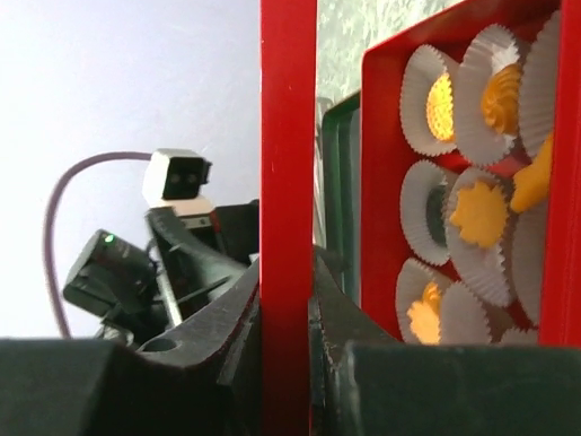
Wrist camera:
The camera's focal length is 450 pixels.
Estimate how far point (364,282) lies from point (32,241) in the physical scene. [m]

0.651 metres

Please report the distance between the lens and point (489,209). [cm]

25.8 centimetres

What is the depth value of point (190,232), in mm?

346 millimetres

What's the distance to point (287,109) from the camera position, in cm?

9.5 centimetres

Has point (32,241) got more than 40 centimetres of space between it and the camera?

yes

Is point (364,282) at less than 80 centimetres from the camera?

yes

